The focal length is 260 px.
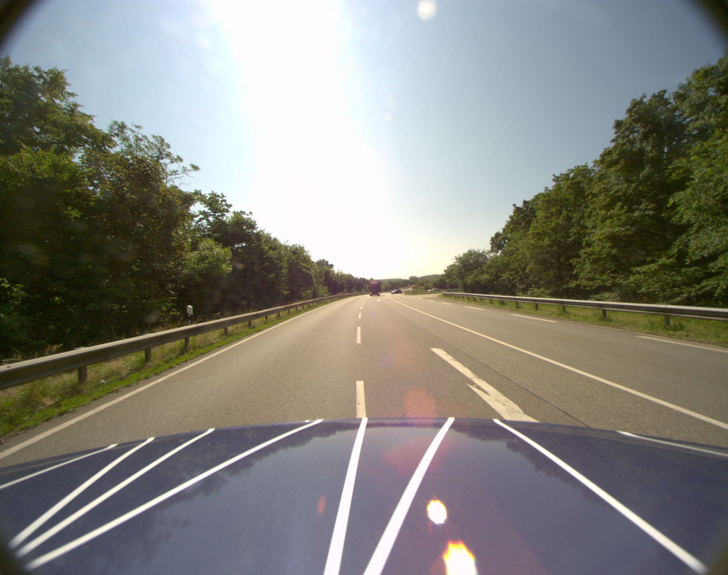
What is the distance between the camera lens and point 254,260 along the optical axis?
19.8 metres

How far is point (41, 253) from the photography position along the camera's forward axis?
7.50 metres

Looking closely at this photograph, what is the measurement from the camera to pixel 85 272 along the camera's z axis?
23.8 feet

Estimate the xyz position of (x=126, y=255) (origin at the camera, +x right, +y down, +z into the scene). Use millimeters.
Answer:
(-7980, -1158, 8535)

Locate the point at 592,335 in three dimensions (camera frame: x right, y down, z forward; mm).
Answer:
(6847, 1371, 7720)

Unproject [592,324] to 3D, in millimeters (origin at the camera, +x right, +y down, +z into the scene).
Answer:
(8320, 1265, 9373)

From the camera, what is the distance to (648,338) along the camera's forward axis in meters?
7.15

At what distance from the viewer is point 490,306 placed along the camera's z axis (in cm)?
1799

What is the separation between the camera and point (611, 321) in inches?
365

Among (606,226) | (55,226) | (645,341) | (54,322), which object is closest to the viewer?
(645,341)

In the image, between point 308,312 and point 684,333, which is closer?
point 684,333

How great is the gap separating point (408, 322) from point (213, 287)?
12795 millimetres

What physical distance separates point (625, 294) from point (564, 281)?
14.7 meters

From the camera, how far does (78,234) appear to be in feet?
26.3

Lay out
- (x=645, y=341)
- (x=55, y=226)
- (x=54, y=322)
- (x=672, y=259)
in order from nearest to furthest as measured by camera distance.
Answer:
(x=645, y=341) → (x=55, y=226) → (x=54, y=322) → (x=672, y=259)

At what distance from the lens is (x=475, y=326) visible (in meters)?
10.2

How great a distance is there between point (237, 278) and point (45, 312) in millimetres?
11122

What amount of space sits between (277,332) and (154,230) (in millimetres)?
7647

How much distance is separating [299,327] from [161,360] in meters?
5.38

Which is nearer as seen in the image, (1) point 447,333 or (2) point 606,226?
(1) point 447,333

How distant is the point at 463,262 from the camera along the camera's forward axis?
50.5m

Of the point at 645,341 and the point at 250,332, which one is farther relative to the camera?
the point at 250,332

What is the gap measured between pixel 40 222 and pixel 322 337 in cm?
1009
